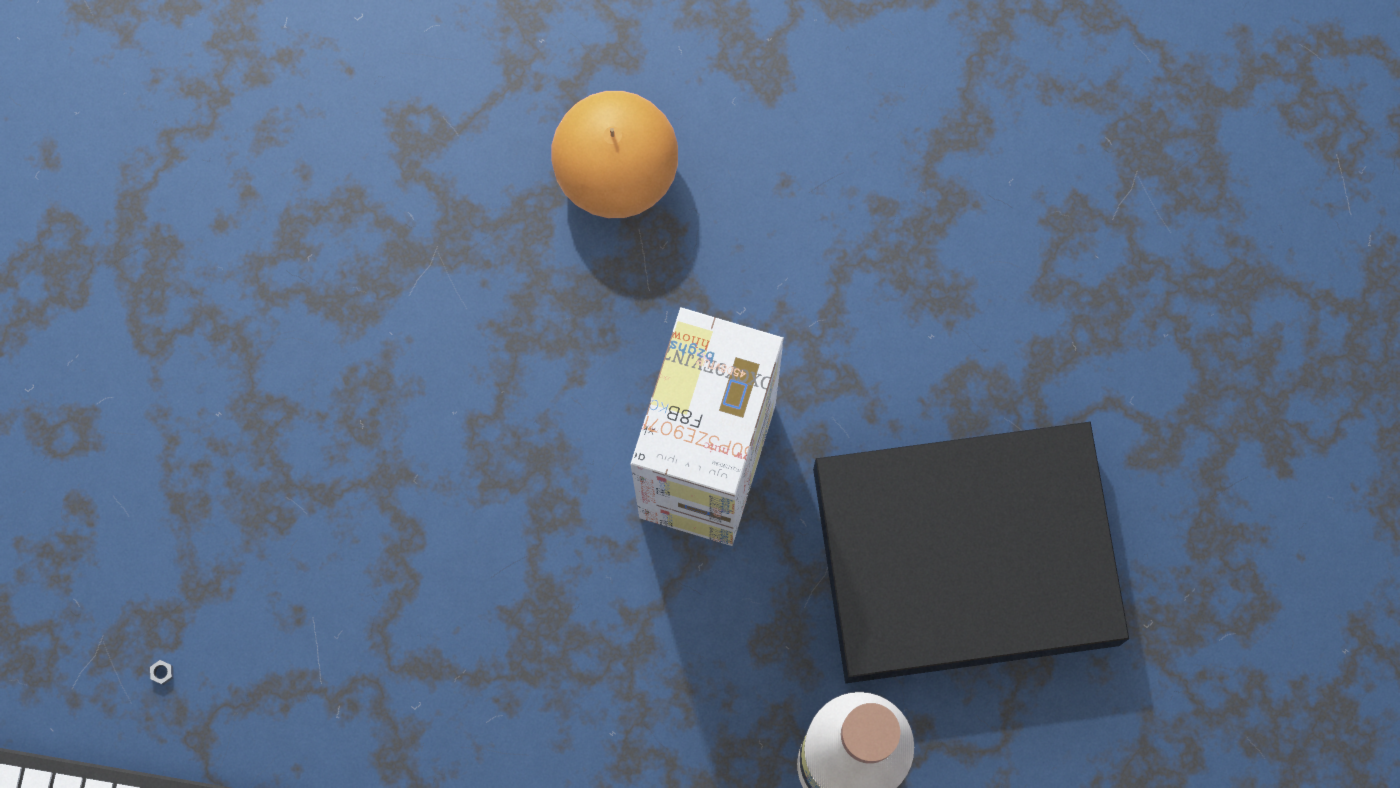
From the viewpoint of this photo, the bottle at x=856, y=745 is 1.2 meters away.
The estimated distance from the box at x=969, y=552 to the point at x=706, y=236 is 0.3 meters.
The camera sees the nut at x=156, y=667 at a depth of 1.5 meters.
In this image, the depth of the point at x=694, y=218 is roughly 1.5 meters.
